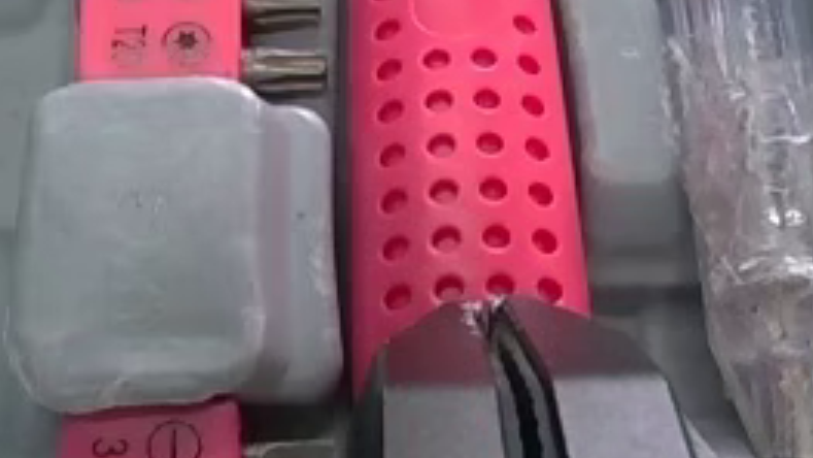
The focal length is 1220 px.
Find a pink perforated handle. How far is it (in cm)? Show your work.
Location: (440, 17)
Opposite edges: (348, 44), (554, 27)
Size in the image = √((554 − 348)² + (44 − 27)²) = 207 px
Physical size ≈ 2.1 cm
Distance from the camera = focal length × physical size / size in the image = 1220 × 2.1 / 207 = 12.4 cm
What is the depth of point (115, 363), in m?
0.107
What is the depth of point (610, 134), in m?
0.124
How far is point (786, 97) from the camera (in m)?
0.122
